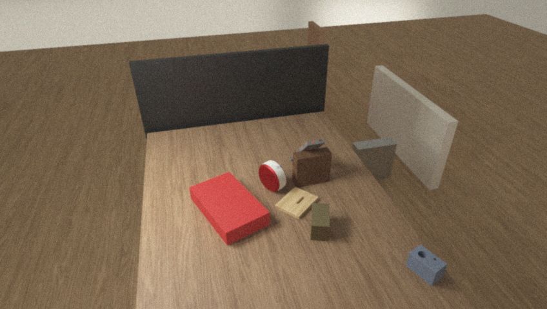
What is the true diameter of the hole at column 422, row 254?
0.02 meters

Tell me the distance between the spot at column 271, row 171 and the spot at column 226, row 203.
0.15 meters

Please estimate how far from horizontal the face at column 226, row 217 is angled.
0°

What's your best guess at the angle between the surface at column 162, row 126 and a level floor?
90°

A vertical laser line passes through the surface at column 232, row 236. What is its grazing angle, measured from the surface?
0°

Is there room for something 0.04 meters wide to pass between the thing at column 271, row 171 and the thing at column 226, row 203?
yes

